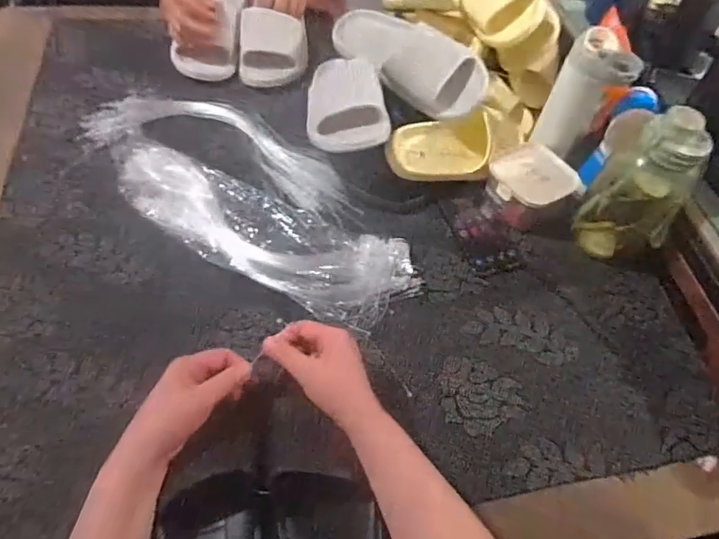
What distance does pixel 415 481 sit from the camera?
0.44 metres

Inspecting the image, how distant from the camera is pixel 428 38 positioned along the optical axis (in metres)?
0.68

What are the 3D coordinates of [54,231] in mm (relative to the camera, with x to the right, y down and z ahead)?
(-380, -48, 647)

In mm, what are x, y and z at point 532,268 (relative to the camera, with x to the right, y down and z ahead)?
(238, -2, 663)

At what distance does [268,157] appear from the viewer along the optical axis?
742mm

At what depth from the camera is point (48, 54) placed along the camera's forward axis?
82.2 cm

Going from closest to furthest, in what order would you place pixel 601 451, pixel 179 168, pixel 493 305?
pixel 601 451
pixel 493 305
pixel 179 168

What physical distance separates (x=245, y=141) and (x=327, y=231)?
0.683ft

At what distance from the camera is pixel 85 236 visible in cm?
65.4

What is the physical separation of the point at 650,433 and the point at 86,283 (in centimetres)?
69.0

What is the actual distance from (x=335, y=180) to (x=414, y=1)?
1.026 ft

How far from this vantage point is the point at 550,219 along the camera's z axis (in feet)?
2.27

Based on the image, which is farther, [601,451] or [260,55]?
[260,55]

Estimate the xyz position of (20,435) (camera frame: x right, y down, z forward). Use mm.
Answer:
(-331, 163, 508)

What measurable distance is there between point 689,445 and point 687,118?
1.223 feet

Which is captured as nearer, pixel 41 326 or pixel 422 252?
pixel 41 326

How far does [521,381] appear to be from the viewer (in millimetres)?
573

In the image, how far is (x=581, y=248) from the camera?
0.68 m

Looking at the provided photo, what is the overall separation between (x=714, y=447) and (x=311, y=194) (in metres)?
0.59

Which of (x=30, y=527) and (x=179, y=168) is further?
(x=179, y=168)

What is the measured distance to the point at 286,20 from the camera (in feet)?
2.70

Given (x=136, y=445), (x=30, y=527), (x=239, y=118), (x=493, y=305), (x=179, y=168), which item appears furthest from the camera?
(x=239, y=118)

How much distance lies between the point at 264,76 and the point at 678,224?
677 mm
